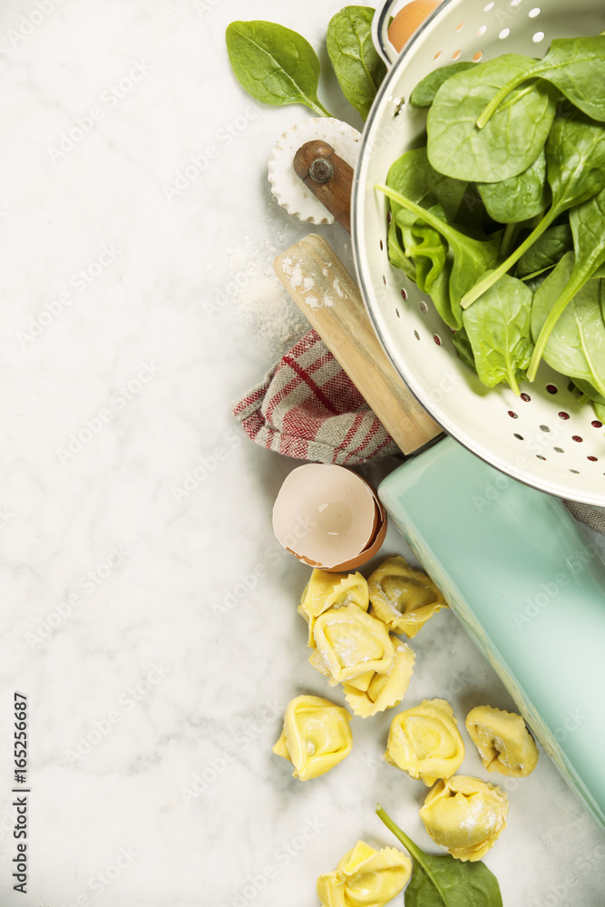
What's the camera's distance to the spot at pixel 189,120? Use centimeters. About 33.3 cm.
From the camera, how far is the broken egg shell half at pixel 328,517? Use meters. I'd say 0.323 m.
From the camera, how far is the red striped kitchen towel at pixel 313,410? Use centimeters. Approximately 32.7 cm.
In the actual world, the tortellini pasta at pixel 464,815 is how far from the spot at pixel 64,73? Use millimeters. About 334 mm apart.
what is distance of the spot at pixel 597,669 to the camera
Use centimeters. 28.5 cm from the camera.
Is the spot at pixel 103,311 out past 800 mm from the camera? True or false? false
